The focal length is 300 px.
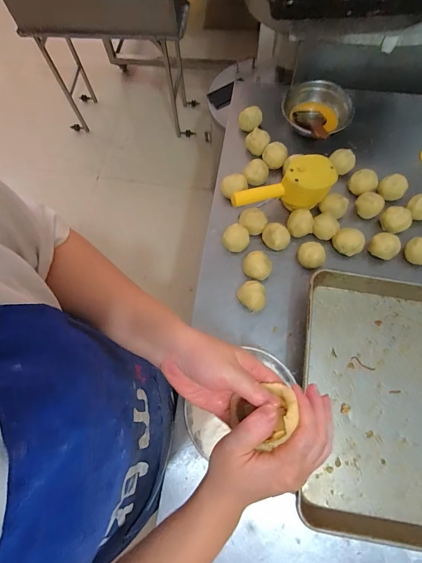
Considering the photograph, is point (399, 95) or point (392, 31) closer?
point (392, 31)

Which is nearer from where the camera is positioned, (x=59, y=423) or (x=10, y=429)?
(x=10, y=429)

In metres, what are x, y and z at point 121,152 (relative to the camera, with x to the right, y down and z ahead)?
(-0.520, -0.746, 1.749)

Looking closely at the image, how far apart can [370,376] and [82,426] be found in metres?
0.501

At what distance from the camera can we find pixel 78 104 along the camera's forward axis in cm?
185.5

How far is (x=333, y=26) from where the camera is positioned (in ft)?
2.272

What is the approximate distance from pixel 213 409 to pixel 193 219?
144.1 cm

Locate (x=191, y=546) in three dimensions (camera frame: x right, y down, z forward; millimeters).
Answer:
(-17, 241, 275)

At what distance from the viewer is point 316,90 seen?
0.737 metres

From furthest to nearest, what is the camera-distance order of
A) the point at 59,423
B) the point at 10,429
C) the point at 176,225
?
the point at 176,225 → the point at 59,423 → the point at 10,429

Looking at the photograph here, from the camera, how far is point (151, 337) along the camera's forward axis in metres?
0.310

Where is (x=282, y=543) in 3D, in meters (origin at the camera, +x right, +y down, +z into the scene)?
(0.116, 0.422, 0.485)

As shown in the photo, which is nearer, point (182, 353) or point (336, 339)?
point (182, 353)

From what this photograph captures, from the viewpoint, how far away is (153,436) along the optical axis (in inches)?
16.08

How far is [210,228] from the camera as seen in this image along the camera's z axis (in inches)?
27.16

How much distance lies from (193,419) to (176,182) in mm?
1452

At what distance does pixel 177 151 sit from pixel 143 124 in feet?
0.820

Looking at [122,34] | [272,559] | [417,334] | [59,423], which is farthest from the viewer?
[122,34]

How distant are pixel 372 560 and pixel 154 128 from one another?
191.3 centimetres

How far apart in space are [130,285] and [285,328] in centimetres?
35.8

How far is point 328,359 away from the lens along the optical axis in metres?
0.546

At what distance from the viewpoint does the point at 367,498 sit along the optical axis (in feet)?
1.557

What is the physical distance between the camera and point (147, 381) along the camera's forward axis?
41.7 cm
